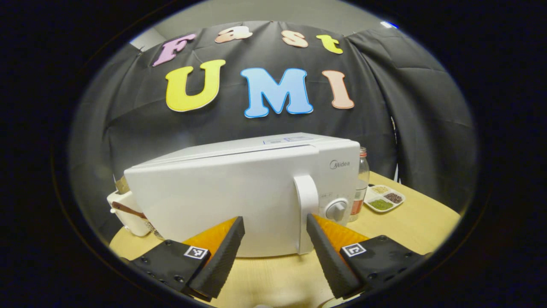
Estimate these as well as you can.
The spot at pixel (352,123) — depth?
72 centimetres
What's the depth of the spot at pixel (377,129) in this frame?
72 centimetres
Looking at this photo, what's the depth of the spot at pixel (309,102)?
67 centimetres
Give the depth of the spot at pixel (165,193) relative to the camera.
15 centimetres
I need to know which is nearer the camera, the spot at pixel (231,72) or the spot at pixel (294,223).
The spot at pixel (294,223)
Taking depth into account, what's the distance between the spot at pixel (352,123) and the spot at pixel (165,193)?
91 centimetres
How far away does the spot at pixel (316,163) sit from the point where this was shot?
16 centimetres
